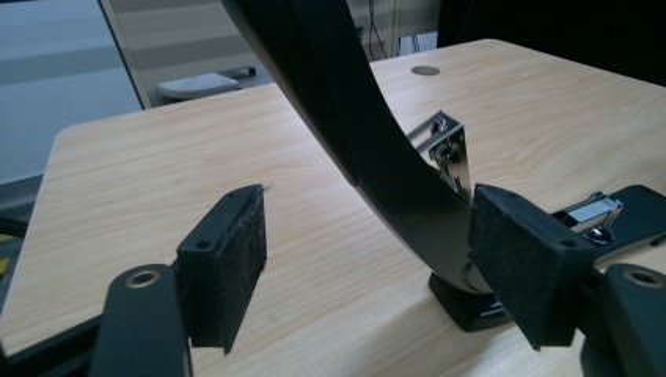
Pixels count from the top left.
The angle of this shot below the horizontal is 39 degrees.
